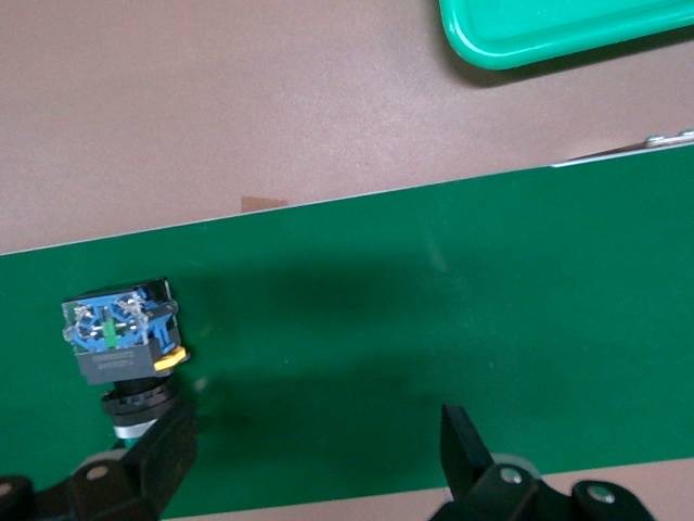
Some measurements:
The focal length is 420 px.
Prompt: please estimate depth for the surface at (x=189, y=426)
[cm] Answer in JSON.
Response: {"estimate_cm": 14.5}

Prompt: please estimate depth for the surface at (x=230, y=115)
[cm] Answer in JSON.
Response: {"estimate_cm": 25.6}

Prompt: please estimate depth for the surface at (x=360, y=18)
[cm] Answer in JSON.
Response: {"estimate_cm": 24.4}

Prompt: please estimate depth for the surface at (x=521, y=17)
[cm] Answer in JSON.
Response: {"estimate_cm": 23.8}

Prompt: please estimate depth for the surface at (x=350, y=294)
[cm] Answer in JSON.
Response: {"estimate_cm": 19.5}

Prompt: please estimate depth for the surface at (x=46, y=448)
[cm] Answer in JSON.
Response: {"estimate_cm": 21.1}

